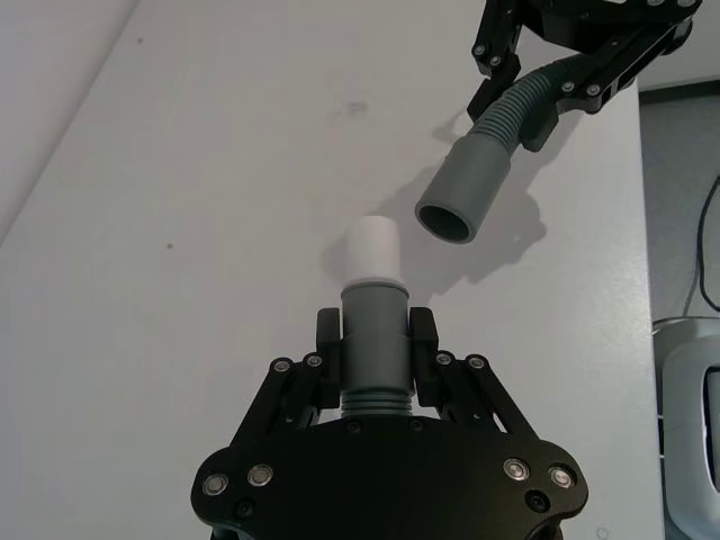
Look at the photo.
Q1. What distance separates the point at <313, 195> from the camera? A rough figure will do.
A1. 0.33 m

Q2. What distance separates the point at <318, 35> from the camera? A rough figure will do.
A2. 0.41 m

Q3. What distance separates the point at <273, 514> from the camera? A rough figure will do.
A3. 0.09 m

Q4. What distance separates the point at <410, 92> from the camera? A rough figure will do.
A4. 0.36 m

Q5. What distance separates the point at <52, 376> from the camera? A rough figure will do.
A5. 0.31 m

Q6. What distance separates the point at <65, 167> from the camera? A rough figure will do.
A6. 0.40 m

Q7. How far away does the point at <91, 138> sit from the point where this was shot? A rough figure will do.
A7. 0.41 m

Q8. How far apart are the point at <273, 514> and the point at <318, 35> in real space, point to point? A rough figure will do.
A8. 0.41 m

